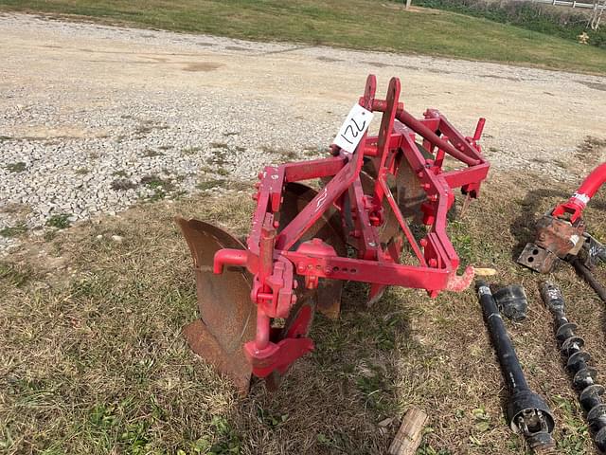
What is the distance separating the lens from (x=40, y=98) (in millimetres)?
7598

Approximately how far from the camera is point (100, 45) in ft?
38.1

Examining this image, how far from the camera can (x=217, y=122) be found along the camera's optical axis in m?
7.37

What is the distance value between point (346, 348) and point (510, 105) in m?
9.61

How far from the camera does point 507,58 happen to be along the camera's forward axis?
17219 mm

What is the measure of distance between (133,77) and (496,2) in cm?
3066

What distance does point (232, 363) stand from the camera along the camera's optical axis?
2.97 meters

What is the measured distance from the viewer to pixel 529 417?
2.88 metres

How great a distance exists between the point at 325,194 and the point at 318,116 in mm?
5600

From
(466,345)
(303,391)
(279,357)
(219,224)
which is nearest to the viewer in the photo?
(279,357)

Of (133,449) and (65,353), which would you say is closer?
(133,449)

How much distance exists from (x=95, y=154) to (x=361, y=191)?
384cm

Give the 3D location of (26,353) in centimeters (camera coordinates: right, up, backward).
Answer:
(-179, -81, -299)

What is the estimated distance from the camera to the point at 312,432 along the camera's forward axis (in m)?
2.76

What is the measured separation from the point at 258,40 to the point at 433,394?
14.0m

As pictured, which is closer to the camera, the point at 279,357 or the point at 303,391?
the point at 279,357

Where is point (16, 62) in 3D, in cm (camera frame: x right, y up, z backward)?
(-584, 337, -941)

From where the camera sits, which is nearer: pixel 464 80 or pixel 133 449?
pixel 133 449

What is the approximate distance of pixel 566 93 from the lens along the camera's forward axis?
1303 centimetres

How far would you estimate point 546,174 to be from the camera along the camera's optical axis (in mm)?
7027

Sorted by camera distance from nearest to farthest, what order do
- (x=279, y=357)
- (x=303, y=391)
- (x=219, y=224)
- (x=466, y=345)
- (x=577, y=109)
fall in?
(x=279, y=357) < (x=303, y=391) < (x=466, y=345) < (x=219, y=224) < (x=577, y=109)

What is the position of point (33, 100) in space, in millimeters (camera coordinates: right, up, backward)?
(-4360, 2061, -7469)

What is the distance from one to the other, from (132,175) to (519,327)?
4317mm
